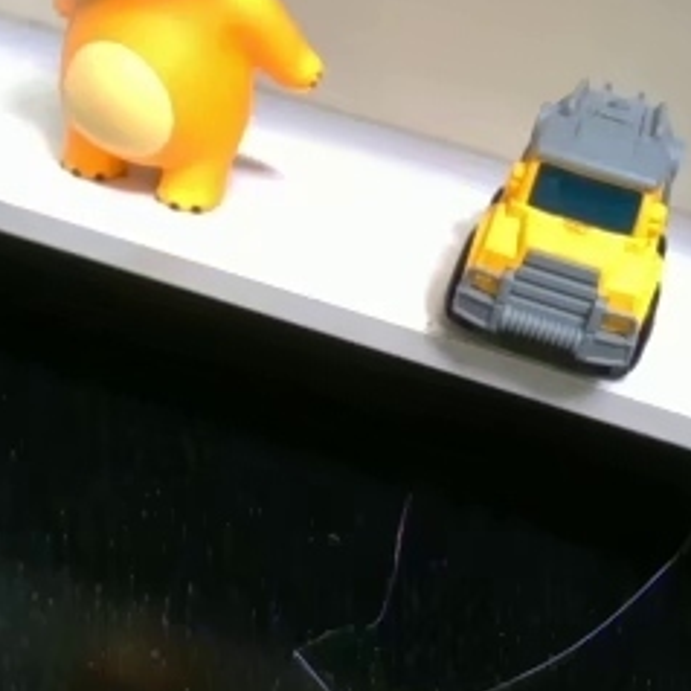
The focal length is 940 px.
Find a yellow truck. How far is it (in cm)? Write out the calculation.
Pixel: (553, 291)
Edge pixels: (499, 195), (664, 250)
Size in the image = √((664 - 499)² + (250 - 195)²) = 174 px
Real size ≈ 5.1 cm
Depth = focal length × real size / size in the image = 940 × 5.1 / 174 = 27.6 cm
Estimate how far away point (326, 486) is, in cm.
37.9
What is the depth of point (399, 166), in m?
0.419
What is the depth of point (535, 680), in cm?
31.5
